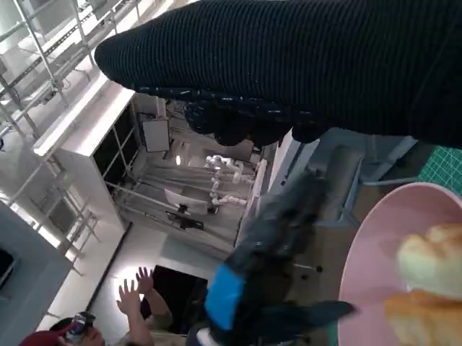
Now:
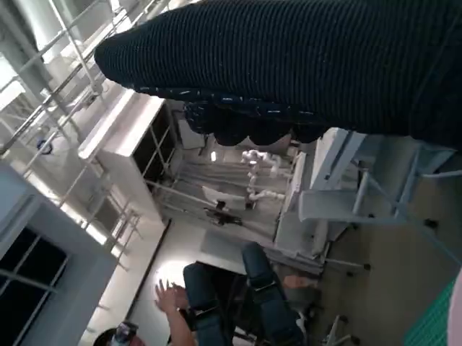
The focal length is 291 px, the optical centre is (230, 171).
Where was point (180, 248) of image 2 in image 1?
[140, 252]
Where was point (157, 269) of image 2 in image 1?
[114, 275]
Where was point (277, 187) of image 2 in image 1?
[239, 193]
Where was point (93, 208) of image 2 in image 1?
[47, 209]
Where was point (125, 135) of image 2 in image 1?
[86, 135]
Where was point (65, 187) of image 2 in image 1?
[16, 185]
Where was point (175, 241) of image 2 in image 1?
[134, 246]
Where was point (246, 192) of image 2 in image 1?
[209, 196]
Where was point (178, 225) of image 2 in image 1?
[138, 229]
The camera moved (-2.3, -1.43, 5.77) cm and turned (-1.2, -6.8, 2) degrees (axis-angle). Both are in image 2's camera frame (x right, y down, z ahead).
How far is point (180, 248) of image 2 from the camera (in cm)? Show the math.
Match in image 1: (140, 252)
Lens distortion: small
Without the rotation = (140, 252) rotated by (1.2, 6.8, -2) degrees = (180, 246)
Shift in y = 246 - 248 = -2 px, too small to triangulate
Estimated depth: about 431.7 cm
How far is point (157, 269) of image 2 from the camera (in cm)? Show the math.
Match in image 1: (114, 275)
Lens distortion: small
Without the rotation = (114, 275) rotated by (1.2, 6.8, -2) degrees = (156, 268)
Shift in x = 156 - 157 = -1 px, too small to triangulate
Estimated depth: about 418.7 cm
